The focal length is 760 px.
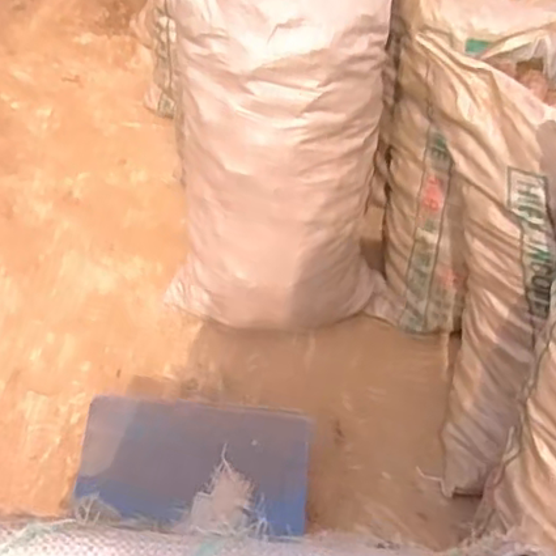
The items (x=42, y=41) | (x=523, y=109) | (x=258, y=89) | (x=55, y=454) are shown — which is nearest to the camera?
(x=523, y=109)

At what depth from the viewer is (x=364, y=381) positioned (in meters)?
1.671

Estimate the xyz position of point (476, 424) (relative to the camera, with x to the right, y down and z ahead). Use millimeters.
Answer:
(392, 288, 1527)

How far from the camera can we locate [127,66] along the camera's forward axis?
7.998 feet

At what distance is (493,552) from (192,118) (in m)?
1.151

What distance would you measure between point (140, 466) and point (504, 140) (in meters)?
0.843

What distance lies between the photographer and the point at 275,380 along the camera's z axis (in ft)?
5.459

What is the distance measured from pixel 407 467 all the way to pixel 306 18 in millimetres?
916

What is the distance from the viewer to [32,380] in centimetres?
161.8

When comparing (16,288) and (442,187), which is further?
(16,288)

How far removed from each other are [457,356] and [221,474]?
622 millimetres

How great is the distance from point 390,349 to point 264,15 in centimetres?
80.4

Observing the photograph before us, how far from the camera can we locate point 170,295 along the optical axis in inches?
69.55

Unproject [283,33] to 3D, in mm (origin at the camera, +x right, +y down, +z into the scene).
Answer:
(9, -426, 1302)

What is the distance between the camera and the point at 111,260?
72.49 inches

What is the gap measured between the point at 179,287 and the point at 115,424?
43.4 centimetres

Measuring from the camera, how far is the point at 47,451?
59.89 inches

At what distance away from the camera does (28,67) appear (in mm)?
2369

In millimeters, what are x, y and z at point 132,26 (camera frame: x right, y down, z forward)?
(-498, -862, 2556)

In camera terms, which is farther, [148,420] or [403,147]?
[403,147]

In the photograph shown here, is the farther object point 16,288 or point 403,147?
point 16,288

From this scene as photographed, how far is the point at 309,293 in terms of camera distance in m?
1.616

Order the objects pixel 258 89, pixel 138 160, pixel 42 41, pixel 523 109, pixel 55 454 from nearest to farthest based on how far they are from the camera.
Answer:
pixel 523 109, pixel 258 89, pixel 55 454, pixel 138 160, pixel 42 41
